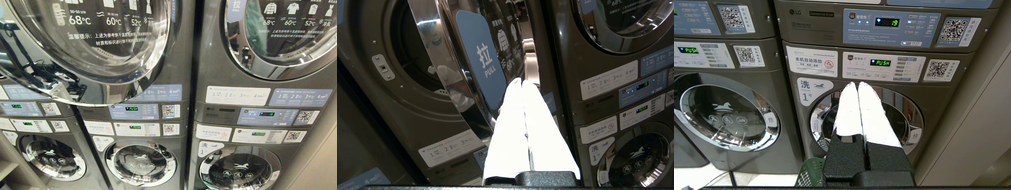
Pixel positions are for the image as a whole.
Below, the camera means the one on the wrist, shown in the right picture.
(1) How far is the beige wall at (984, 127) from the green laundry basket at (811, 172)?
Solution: around 0.884 metres
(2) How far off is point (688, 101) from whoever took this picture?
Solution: around 0.818 metres
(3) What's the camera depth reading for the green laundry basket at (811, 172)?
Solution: around 0.969 metres
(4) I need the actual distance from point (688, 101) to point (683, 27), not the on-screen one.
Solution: around 0.412 metres
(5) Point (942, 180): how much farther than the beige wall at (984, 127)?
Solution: around 0.298 metres
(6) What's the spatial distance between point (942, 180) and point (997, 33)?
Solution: around 0.871 metres
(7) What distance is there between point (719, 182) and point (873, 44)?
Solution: around 1.345 metres
